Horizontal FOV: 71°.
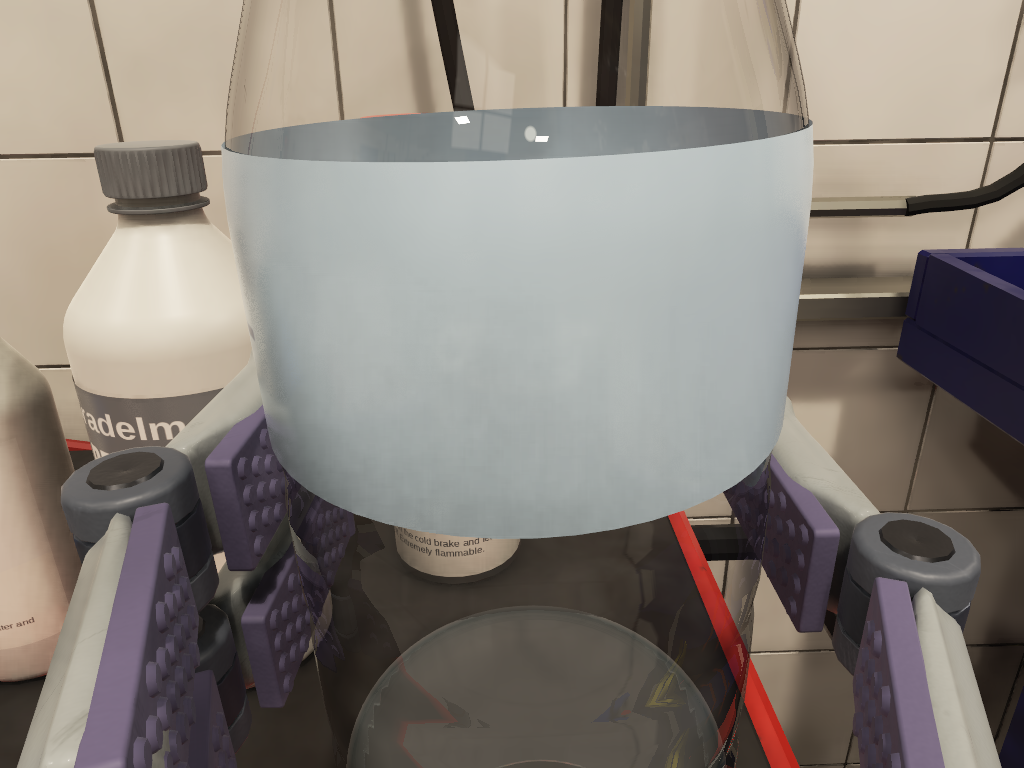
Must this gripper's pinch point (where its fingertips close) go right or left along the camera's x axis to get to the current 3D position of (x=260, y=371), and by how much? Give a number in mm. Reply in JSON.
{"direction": "left", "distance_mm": 34}

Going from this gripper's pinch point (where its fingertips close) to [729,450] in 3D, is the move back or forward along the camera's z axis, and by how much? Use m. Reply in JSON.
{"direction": "back", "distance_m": 0.049}

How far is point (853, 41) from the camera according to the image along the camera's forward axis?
2.050ft

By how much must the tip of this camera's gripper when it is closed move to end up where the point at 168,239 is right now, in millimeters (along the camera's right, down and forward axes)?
(-118, -64, 112)

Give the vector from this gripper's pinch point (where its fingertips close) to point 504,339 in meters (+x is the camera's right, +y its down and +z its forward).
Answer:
(-0.004, -0.020, -0.063)

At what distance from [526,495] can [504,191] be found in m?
0.031

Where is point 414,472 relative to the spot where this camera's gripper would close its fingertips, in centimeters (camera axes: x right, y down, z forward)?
(-1.3, -0.6, -5.5)

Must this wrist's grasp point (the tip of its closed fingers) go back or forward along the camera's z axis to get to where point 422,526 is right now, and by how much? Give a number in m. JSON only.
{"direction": "back", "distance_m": 0.053}

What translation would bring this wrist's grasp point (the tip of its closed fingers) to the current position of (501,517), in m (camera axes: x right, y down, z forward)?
(-0.004, -0.002, -0.055)

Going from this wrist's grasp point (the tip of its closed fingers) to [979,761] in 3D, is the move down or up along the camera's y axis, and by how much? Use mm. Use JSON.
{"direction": "down", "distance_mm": 20}

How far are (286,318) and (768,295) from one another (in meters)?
0.052

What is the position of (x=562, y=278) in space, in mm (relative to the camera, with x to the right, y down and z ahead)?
(5, -10, 66)

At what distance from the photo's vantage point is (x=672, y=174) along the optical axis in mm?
66

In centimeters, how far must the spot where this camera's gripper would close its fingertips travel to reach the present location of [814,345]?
67.8

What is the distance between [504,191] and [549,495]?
0.103 ft

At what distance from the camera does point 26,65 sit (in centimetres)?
61.3

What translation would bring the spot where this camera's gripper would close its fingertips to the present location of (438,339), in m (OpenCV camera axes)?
(-0.010, -0.020, -0.062)

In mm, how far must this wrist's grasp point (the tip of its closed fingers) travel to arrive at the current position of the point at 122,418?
175

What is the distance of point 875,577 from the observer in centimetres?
9.1

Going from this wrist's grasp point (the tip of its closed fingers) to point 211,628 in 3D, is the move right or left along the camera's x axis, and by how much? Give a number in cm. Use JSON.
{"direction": "left", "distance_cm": 4.5}
